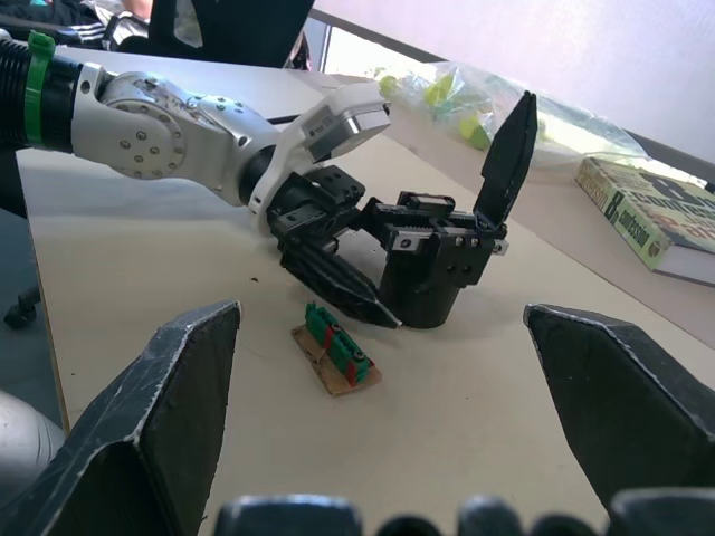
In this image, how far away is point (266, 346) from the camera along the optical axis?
8.86 inches

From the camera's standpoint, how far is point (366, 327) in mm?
254

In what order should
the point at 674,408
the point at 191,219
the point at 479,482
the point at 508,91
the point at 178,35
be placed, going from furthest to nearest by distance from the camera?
the point at 178,35 > the point at 508,91 > the point at 191,219 > the point at 479,482 > the point at 674,408

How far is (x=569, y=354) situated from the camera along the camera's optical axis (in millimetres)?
87

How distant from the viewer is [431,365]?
0.24 metres

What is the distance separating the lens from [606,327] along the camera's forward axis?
0.250ft

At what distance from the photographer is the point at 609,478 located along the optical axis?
7.5 cm

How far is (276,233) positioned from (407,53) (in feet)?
3.55

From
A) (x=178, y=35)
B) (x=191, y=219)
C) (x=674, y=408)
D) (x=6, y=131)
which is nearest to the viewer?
(x=674, y=408)

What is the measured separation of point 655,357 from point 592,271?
357mm

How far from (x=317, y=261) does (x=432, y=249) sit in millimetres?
65

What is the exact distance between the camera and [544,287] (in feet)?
1.12

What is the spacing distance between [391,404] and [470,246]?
0.09m

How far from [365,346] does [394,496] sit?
8.3 cm

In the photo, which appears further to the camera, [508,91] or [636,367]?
[508,91]

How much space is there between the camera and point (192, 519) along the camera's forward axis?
7.0 cm

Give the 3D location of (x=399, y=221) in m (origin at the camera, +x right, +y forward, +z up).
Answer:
(0.021, 0.247, 0.026)

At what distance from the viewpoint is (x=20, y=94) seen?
0.775 ft

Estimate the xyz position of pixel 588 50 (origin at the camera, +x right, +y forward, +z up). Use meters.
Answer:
(0.455, 0.880, 0.441)

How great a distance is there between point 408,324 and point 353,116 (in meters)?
0.12

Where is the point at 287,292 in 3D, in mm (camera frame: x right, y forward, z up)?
(-45, 265, -14)

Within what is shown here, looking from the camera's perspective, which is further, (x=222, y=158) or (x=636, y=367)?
(x=222, y=158)

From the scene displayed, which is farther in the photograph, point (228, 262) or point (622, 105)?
point (622, 105)
